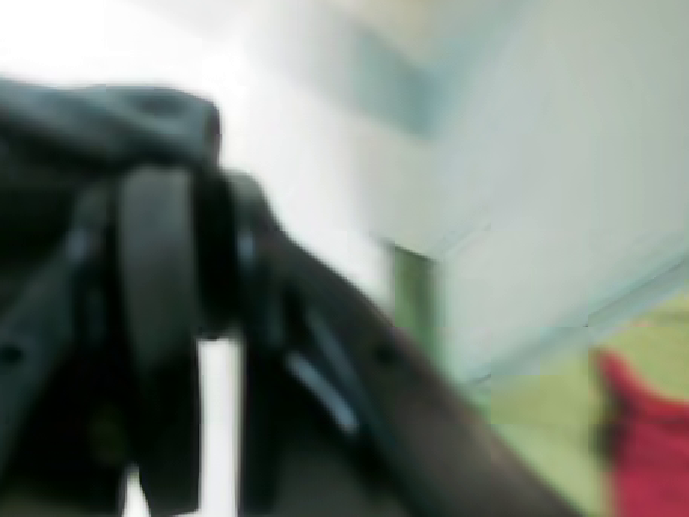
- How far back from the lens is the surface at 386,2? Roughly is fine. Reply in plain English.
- The depth is 28 inches.
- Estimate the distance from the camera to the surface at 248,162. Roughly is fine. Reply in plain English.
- I'd say 20 inches.
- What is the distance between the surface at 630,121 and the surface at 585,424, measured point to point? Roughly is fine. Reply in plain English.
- 8 inches
